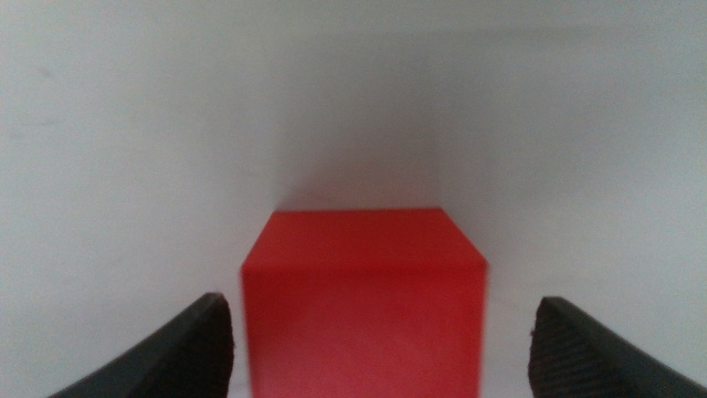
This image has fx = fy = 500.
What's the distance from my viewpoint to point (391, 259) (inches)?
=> 4.5
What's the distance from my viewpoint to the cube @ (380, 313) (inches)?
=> 4.4
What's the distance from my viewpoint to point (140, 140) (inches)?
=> 6.1
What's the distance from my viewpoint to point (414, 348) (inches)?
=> 4.5
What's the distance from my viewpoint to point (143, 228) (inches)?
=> 6.3
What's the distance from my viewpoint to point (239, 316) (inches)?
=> 6.7
